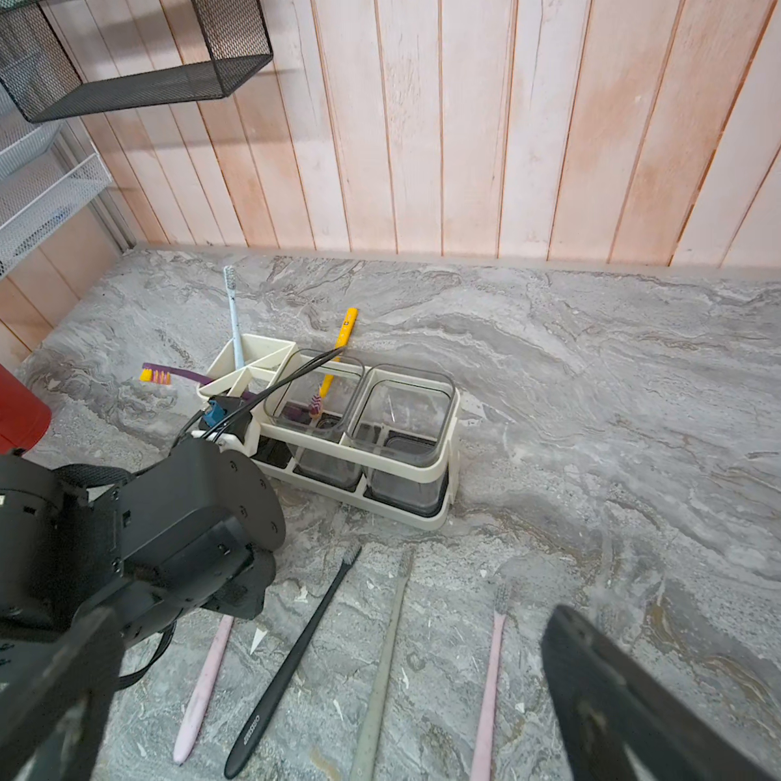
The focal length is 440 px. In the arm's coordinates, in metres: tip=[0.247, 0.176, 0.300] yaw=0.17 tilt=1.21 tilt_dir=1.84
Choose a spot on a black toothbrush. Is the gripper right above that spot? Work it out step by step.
Black toothbrush: at (296, 655)
Spot straight below the gripper: (435, 755)
Error right in the picture ~ -0.103 m
Error up in the picture ~ 0.059 m
Picture right, in the arm's axes = (cos(yaw), sin(yaw)) = (cos(0.17), sin(0.17)) = (0.986, 0.169)
Picture up, in the arm's axes = (-sin(yaw), cos(yaw)) = (-0.169, 0.986)
Move = error right * picture right + error up * picture up = -0.103 * (0.986, 0.169) + 0.059 * (-0.169, 0.986) = (-0.112, 0.041) m
Goal = tip + move = (0.247, 0.176) + (-0.112, 0.041) = (0.135, 0.217) m
Distance to move = sqrt((-0.112)**2 + 0.041**2) = 0.119 m
Lined up (within 0.02 m)? 0.119 >= 0.02, so no
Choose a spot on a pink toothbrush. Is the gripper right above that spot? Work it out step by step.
Pink toothbrush: at (203, 683)
Spot straight below the gripper: (435, 755)
Error right in the picture ~ -0.185 m
Error up in the picture ~ 0.045 m
Picture right, in the arm's axes = (cos(yaw), sin(yaw)) = (cos(0.17), sin(0.17)) = (0.986, 0.169)
Picture up, in the arm's axes = (-sin(yaw), cos(yaw)) = (-0.169, 0.986)
Move = error right * picture right + error up * picture up = -0.185 * (0.986, 0.169) + 0.045 * (-0.169, 0.986) = (-0.190, 0.013) m
Goal = tip + move = (0.247, 0.176) + (-0.190, 0.013) = (0.057, 0.189) m
Distance to move = sqrt((-0.190)**2 + 0.013**2) = 0.190 m
Lined up (within 0.02 m)? 0.190 >= 0.02, so no
